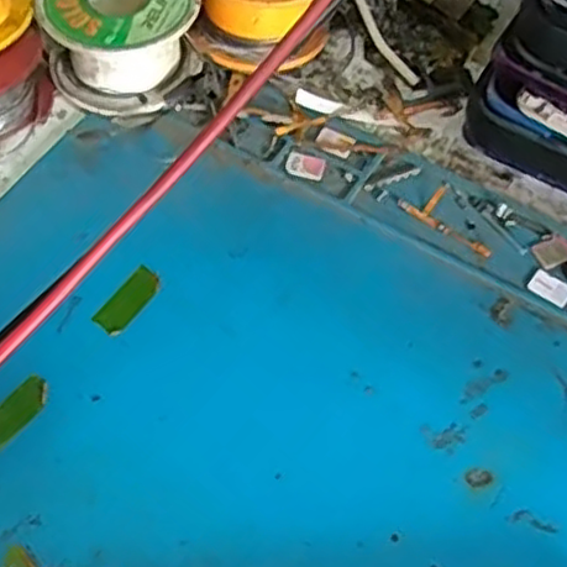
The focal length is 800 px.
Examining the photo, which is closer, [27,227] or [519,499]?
[519,499]

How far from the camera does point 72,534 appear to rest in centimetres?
19.9

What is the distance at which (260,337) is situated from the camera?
23.4 centimetres

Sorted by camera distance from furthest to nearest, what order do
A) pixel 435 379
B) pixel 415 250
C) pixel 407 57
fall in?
pixel 407 57, pixel 415 250, pixel 435 379

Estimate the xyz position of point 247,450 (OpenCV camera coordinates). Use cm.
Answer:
(-1.0, 4.5, 21.5)

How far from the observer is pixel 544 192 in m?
0.277

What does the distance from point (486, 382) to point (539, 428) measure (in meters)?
0.019

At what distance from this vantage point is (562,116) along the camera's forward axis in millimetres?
244

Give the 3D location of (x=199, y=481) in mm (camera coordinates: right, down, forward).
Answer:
(-22, 52, 209)

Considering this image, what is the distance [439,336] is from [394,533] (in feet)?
0.202

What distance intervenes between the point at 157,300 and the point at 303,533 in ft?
0.263

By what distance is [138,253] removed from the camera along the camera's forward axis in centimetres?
24.5

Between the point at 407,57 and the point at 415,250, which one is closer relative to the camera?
the point at 415,250

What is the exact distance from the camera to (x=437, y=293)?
0.248 meters

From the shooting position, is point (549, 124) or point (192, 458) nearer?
point (192, 458)

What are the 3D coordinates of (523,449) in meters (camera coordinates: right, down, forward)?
(0.066, 0.045, 0.222)

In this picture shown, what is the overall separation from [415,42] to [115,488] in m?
0.196

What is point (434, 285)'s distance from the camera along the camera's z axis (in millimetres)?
250

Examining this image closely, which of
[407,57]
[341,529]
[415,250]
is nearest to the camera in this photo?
[341,529]

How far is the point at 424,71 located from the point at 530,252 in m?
0.083

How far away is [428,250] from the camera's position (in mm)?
258

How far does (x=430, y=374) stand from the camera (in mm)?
233

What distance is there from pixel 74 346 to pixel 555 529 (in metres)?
0.140
